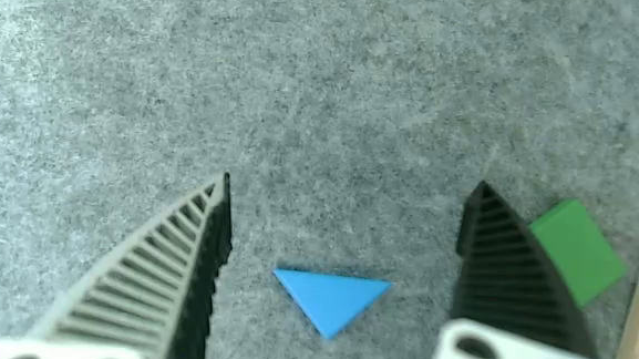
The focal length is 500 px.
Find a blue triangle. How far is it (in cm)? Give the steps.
Position in the image: (329, 298)
Edges: (325, 337), (332, 275)
Span in pixels = sqrt((332 - 325)^2 + (337 - 275)^2) = 62 px
True span ≈ 2.2 cm
Depth = focal length * true span / span in pixels = 500 * 2.2 / 62 = 17.7 cm
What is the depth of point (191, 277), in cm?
9.3
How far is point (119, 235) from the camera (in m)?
0.18
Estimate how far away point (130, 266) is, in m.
0.10
